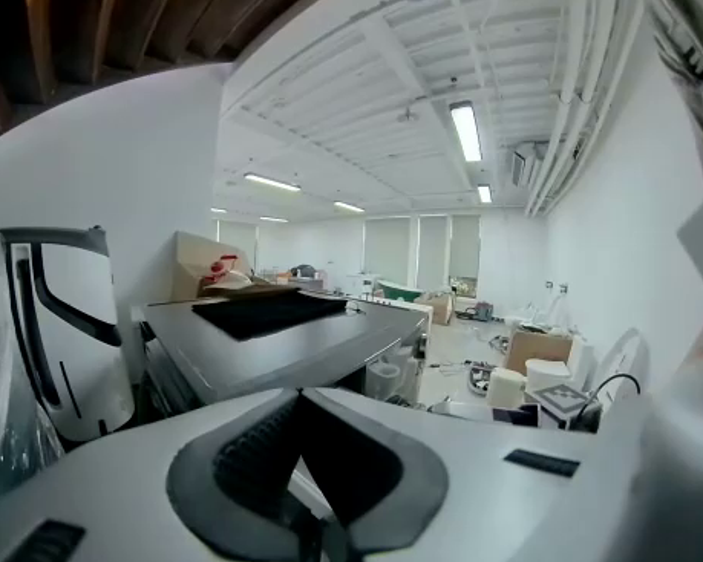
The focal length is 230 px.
[INFO] camera-to-spot at pixel (258, 380) distance: 23 cm
[INFO] real distance the spot at pixel (156, 221) to the spot at pixel (317, 109): 203 cm
[INFO] which farther the spot at pixel (143, 273) or the spot at pixel (326, 320): the spot at pixel (143, 273)
[INFO] the spot at pixel (156, 221) camera depth: 105 cm
[INFO] the spot at pixel (101, 186) camera depth: 73 cm
